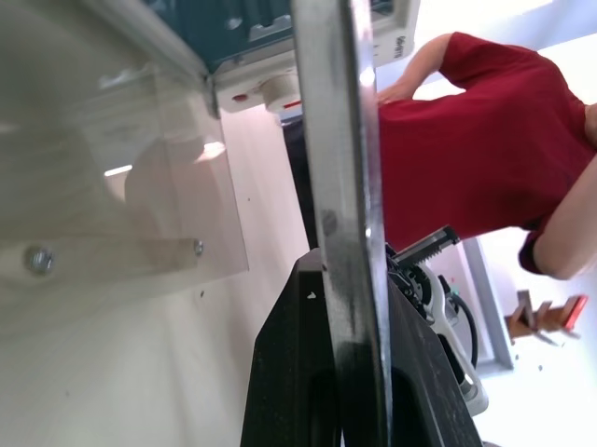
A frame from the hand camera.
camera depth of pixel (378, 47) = 28 cm
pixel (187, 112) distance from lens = 30 cm
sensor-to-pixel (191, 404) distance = 22 cm
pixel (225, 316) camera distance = 29 cm
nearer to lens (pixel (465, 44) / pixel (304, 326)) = Pixel (304, 326)
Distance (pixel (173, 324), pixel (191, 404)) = 5 cm
